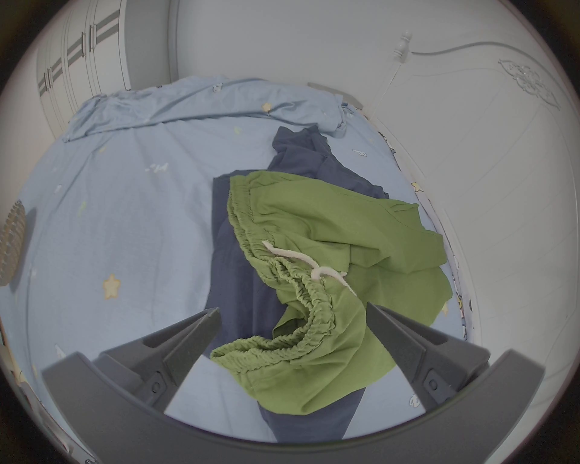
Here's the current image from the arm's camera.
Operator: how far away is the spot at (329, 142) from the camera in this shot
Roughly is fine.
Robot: 424 millimetres
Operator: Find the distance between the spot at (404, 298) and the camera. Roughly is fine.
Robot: 219 millimetres
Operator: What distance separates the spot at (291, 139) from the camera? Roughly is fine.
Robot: 339 millimetres
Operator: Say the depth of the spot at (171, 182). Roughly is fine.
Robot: 240 millimetres
